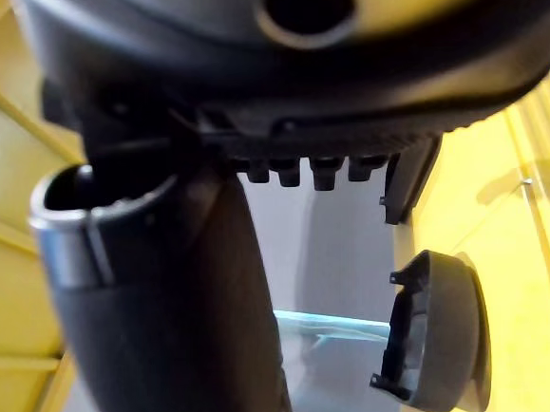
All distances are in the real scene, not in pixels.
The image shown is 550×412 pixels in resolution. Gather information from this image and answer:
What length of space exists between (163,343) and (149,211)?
0.082ft

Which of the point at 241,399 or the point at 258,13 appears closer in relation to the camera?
the point at 258,13

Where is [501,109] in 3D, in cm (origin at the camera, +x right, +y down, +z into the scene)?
(4.9, -2.1, 6.1)

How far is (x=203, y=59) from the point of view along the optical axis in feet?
0.153

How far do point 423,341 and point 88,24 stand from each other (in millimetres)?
217

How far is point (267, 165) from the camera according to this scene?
4.69 inches

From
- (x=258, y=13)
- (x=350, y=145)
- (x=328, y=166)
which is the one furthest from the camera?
(x=328, y=166)

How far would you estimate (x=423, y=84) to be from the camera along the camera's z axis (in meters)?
0.049

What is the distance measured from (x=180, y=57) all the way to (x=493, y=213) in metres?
0.208

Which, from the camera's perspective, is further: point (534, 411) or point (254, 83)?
point (534, 411)

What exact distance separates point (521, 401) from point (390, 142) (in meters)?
0.167

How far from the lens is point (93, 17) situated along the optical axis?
0.146 ft

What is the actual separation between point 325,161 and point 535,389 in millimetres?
148

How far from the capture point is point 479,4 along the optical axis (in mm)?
43

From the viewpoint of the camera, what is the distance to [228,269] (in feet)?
0.203

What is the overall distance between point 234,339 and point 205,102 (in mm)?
50

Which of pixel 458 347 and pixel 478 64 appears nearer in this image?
pixel 478 64

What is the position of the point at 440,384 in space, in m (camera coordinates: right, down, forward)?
(0.098, 0.106, 0.169)

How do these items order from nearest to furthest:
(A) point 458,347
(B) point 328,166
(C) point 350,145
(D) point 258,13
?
(D) point 258,13 < (C) point 350,145 < (B) point 328,166 < (A) point 458,347

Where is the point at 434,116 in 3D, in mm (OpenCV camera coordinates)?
(31, -17, 55)

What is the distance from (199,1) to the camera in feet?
0.140

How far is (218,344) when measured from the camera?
0.061m

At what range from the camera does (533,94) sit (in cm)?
15.9
